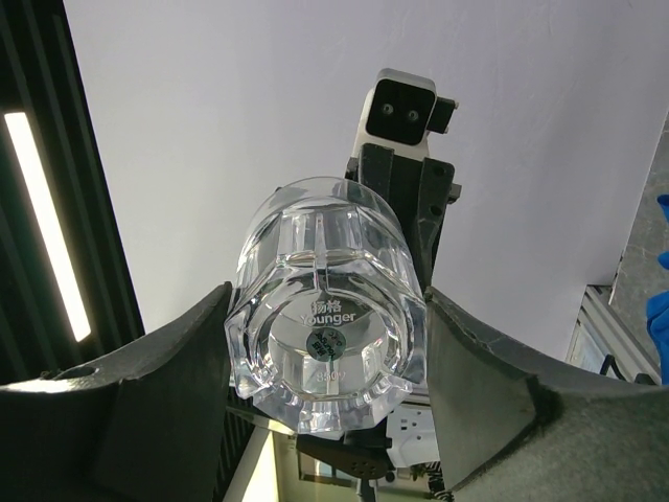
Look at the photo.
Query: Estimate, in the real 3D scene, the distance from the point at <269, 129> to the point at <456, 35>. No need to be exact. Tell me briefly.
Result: Looks like 33 cm.
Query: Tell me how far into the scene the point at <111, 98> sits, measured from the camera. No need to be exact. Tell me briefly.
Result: Roughly 73 cm from the viewpoint.
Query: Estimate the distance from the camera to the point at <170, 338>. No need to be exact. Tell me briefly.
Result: Close to 9 cm.
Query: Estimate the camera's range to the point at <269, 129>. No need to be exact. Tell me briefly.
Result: Maybe 71 cm.
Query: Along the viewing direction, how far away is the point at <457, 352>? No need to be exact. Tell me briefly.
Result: That's 10 cm.
